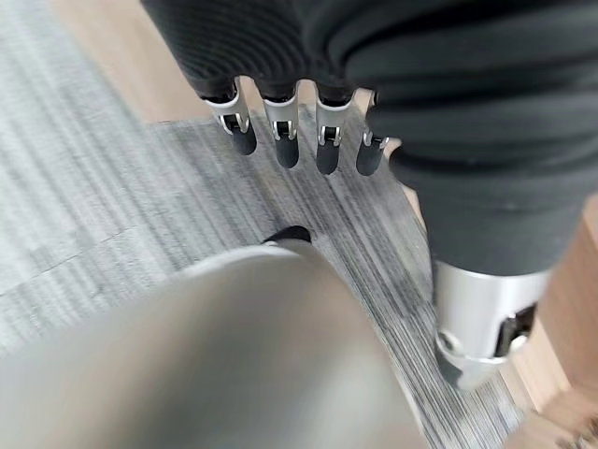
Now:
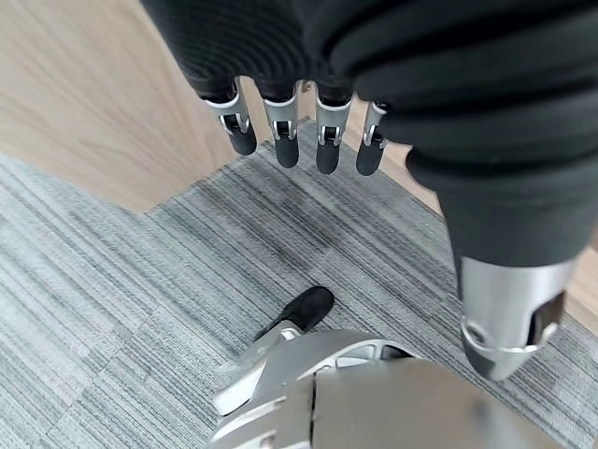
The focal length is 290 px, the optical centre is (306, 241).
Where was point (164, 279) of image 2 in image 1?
[148, 201]
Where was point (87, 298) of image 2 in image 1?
[54, 189]
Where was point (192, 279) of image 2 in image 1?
[179, 212]
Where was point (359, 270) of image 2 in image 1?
[343, 265]
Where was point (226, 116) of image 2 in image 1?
on the gripper
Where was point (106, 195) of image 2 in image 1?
[124, 90]
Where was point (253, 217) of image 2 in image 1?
[263, 175]
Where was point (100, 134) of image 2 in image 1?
hidden
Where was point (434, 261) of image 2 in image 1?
[410, 281]
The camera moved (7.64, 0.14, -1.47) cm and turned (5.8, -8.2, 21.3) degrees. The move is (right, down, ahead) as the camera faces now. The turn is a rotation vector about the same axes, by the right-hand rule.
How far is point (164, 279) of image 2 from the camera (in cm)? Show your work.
Same point in image 1: (148, 201)
Lens distortion: small
With the camera's turn undone = (148, 201) rotated by (-5.8, 8.2, -21.3) degrees = (199, 280)
Parallax in x = 199 - 164 = 35 px
Pixels from centre = 199 - 306 = -107 px
Depth = (focal length * move right - pixels from centre * move ahead) / parallax = (290 * 7.64 - (-107) * (-1.47)) / 35 = (2215.6 - 157.29) / 35 = 2058.31 / 35 = 58.8 cm
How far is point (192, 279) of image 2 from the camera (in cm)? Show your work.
Same point in image 1: (179, 212)
Lens distortion: small
With the camera's turn undone = (179, 212) rotated by (-5.8, 8.2, -21.3) degrees = (228, 280)
Parallax in x = 228 - 192 = 36 px
Pixels from centre = 228 - 306 = -78 px
Depth = (focal length * move right - pixels from centre * move ahead) / parallax = (290 * 7.64 - (-78) * (-1.47)) / 36 = (2215.6 - 114.66) / 36 = 2100.94 / 36 = 58.4 cm
